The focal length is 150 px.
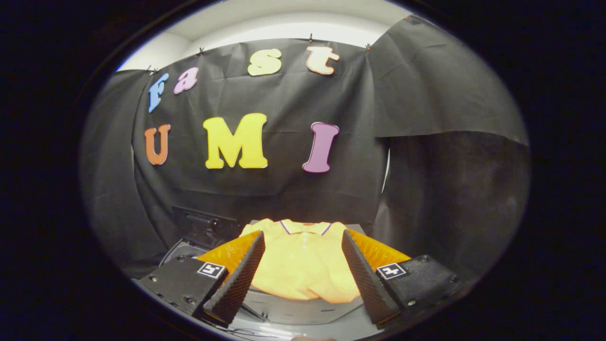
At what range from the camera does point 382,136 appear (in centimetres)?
62.3

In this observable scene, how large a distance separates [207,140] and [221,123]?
5.56 inches

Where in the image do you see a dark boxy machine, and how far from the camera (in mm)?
(208, 223), 471 mm

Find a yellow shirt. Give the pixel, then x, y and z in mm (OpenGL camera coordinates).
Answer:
[303,265], at (-9, -223, -264)

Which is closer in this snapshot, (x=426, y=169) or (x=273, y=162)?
(x=426, y=169)

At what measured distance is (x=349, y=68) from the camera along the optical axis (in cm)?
62.7

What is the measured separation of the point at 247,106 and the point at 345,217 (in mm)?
887

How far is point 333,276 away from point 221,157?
2.663ft

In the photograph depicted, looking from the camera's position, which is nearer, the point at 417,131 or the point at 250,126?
the point at 417,131

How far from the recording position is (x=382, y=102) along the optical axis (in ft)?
1.884

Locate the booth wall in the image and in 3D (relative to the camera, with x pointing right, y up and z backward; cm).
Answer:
(284, 190), at (-12.8, -11.1, -83.9)

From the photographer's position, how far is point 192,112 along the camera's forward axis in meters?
0.651

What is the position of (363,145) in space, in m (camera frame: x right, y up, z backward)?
(0.281, 0.159, -0.720)

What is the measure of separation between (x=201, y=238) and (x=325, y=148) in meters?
0.785

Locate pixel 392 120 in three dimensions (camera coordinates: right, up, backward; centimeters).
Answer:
(36.0, 25.3, -53.4)

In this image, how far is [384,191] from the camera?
2.455ft

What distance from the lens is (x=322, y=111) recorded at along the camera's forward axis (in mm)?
702

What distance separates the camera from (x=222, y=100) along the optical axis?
654mm

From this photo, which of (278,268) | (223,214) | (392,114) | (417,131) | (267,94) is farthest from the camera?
(223,214)

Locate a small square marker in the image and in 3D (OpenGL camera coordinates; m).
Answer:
(211, 269), at (-0.055, -0.063, -0.055)

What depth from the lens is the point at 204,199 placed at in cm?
80.7
